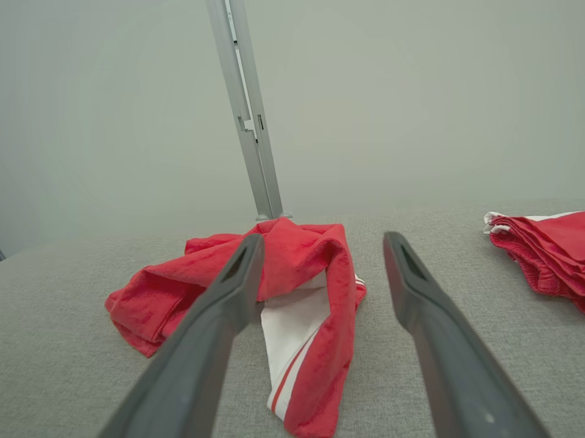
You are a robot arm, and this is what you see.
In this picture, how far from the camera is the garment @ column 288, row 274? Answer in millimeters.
196

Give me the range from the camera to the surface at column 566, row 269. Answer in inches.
8.9

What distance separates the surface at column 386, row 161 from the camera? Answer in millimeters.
719

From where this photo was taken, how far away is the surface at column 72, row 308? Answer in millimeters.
357

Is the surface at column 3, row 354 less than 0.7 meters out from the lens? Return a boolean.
true

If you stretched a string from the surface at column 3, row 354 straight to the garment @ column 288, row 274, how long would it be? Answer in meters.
0.327

